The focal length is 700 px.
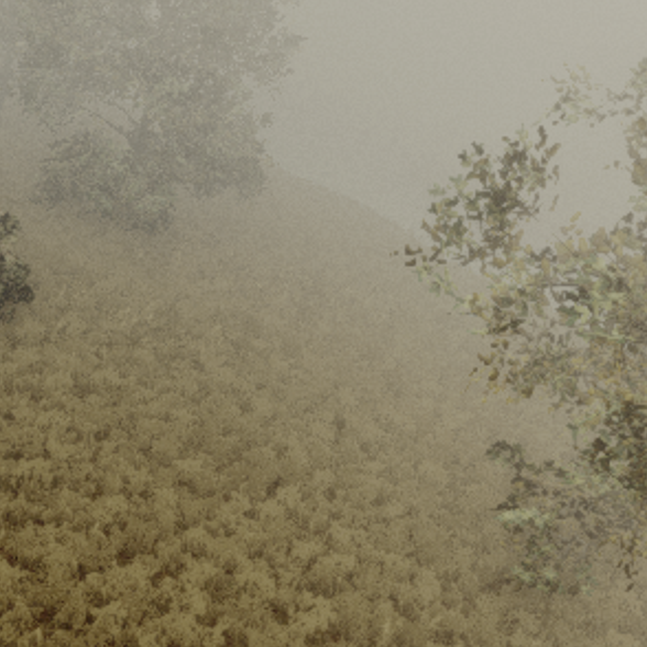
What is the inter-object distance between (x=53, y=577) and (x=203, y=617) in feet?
7.51

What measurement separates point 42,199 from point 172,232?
5013 mm

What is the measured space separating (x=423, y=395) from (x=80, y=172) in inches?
584

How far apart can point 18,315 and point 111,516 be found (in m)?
7.35

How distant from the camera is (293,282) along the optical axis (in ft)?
83.1

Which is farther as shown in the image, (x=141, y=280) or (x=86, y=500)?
(x=141, y=280)

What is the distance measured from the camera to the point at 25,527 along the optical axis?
34.3ft

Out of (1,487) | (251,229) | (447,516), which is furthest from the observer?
(251,229)

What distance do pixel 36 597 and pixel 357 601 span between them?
4867 mm

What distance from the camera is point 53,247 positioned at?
22.1 metres

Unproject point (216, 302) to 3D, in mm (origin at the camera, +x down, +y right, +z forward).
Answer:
(-680, -3357, 21499)

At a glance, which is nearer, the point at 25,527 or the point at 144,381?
the point at 25,527

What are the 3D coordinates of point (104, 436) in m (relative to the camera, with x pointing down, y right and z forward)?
(2.28, -4.50, 14.15)

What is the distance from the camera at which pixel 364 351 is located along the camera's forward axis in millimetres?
22006

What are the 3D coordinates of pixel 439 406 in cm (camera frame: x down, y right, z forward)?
(226, 314, 2010)

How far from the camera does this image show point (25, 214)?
22.9 metres

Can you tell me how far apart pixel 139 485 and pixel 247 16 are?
21377 millimetres

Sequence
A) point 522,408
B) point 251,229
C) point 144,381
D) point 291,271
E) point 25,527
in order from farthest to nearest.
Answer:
1. point 251,229
2. point 291,271
3. point 522,408
4. point 144,381
5. point 25,527

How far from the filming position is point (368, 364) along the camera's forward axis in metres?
21.9

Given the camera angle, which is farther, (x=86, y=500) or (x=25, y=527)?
(x=86, y=500)

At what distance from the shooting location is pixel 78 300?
60.5 feet

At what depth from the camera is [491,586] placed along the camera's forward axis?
14.0 meters
